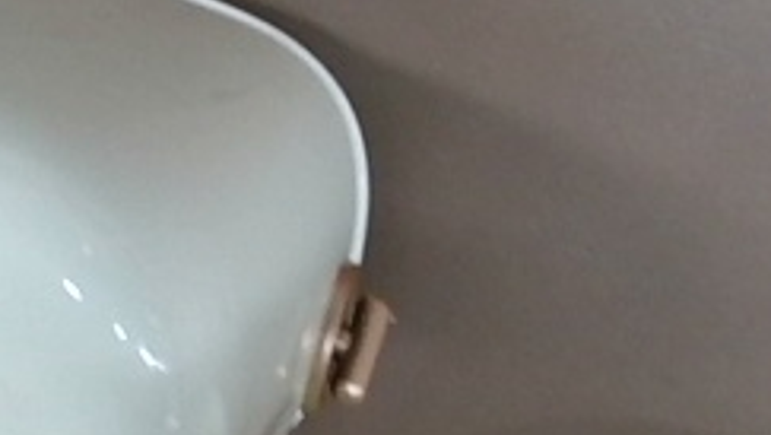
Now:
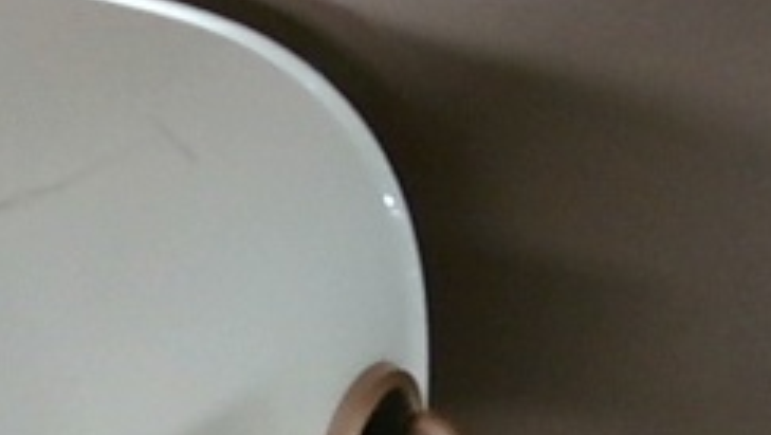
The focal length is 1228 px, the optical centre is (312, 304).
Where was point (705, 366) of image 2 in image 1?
[521, 297]
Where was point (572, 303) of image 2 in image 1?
[442, 249]
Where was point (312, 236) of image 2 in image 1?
[331, 165]
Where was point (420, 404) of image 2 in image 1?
[359, 294]
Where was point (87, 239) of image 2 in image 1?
[255, 128]
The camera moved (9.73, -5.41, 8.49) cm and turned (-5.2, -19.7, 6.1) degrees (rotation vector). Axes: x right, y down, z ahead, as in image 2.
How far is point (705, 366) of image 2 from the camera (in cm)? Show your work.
Match in image 1: (521, 297)
Lens distortion: small
Without the rotation = (521, 297) rotated by (5.2, 19.7, -6.1) degrees = (996, 126)
Disparity in x = 996 - 705 = 291 px
Pixels from centre = 996 - 312 = 684 px
Depth = (focal length * move right - pixels from centre * move ahead) / disparity = (1228 * 9.73 - 684 * 8.49) / 291 = (11948.44 - 5807.16) / 291 = 6141.28 / 291 = 21.1 cm
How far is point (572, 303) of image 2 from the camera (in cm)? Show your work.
Match in image 1: (442, 249)
Lens distortion: small
Without the rotation = (442, 249) rotated by (5.2, 19.7, -6.1) degrees = (893, 85)
Disparity in x = 893 - 572 = 321 px
Pixels from centre = 893 - 312 = 581 px
Depth = (focal length * move right - pixels from centre * move ahead) / disparity = (1228 * 9.73 - 581 * 8.49) / 321 = (11948.44 - 4932.69) / 321 = 7015.75 / 321 = 21.9 cm
